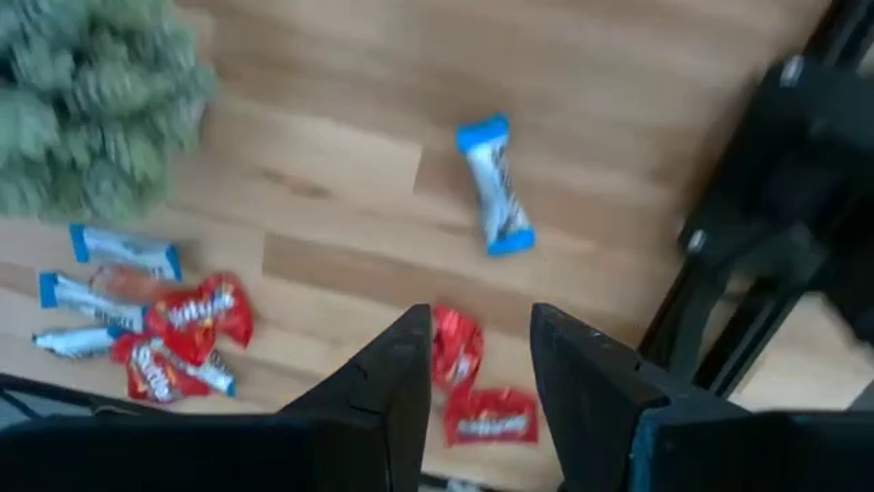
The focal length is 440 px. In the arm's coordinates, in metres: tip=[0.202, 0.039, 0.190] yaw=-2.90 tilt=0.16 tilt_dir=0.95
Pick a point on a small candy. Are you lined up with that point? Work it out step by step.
Small candy: pixel (99, 243)
Where the gripper would land: (501, 143)
Gap right in the image ≈ -0.296 m
Gap up in the image ≈ -0.081 m
Image right, in the arm's axes = (cos(yaw), sin(yaw)) = (cos(-2.90), sin(-2.90)) = (-0.971, -0.239)
Image up, in the arm's axes = (-sin(yaw), cos(yaw)) = (0.239, -0.971)
Move = gap right × image right + gap up × image up = -0.296 × (-0.971, -0.239) + (-0.081) × (0.239, -0.971) = (0.268, 0.149) m
Goal = tip + move = (0.202, 0.039) + (0.268, 0.149) = (0.470, 0.188) m
Distance to move = √(0.268² + 0.149²) = 0.307 m
Lined up (within 0.02 m)? 0.307 ≥ 0.02, so no
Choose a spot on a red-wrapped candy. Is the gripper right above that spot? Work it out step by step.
Red-wrapped candy: pixel (456, 354)
Where the gripper would land: (501, 143)
Gap right in the image ≈ -0.025 m
Gap up in the image ≈ -0.163 m
Image right, in the arm's axes = (cos(yaw), sin(yaw)) = (cos(-2.90), sin(-2.90)) = (-0.971, -0.239)
Image up, in the arm's axes = (-sin(yaw), cos(yaw)) = (0.239, -0.971)
Move = gap right × image right + gap up × image up = -0.025 × (-0.971, -0.239) + (-0.163) × (0.239, -0.971) = (-0.015, 0.164) m
Goal = tip + move = (0.202, 0.039) + (-0.015, 0.164) = (0.187, 0.203) m
Distance to move = √((-0.015)² + 0.164²) = 0.165 m
Lined up (within 0.02 m)? 0.165 ≥ 0.02, so no
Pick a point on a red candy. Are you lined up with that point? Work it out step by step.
Red candy: pixel (205, 312)
Where the gripper would land: (501, 143)
Gap right in the image ≈ -0.224 m
Gap up in the image ≈ -0.136 m
Image right, in the arm's axes = (cos(yaw), sin(yaw)) = (cos(-2.90), sin(-2.90)) = (-0.971, -0.239)
Image up, in the arm's axes = (-sin(yaw), cos(yaw)) = (0.239, -0.971)
Move = gap right × image right + gap up × image up = -0.224 × (-0.971, -0.239) + (-0.136) × (0.239, -0.971) = (0.185, 0.186) m
Goal = tip + move = (0.202, 0.039) + (0.185, 0.186) = (0.387, 0.225) m
Distance to move = √(0.185² + 0.186²) = 0.262 m
Lined up (within 0.02 m)? 0.262 ≥ 0.02, so no
